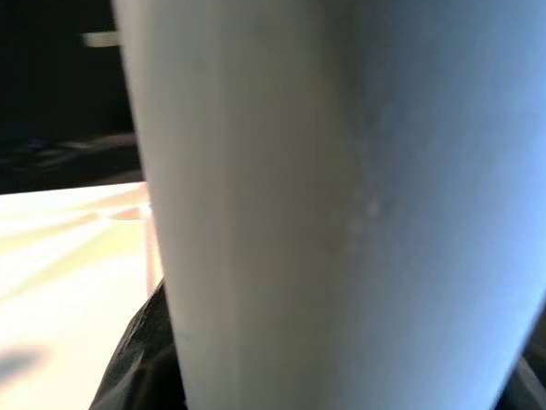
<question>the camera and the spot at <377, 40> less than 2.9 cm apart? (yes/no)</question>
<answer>no</answer>
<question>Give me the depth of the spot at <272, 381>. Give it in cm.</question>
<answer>6.0 cm</answer>
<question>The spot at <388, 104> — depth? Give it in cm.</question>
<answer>4.3 cm</answer>
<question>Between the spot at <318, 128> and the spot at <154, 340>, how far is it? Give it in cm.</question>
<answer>4.6 cm</answer>
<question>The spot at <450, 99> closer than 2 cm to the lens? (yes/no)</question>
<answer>no</answer>
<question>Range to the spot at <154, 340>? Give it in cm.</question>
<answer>6.4 cm</answer>
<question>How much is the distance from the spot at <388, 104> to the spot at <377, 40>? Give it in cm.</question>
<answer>0.7 cm</answer>
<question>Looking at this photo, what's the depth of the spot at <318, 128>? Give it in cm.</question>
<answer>4.4 cm</answer>
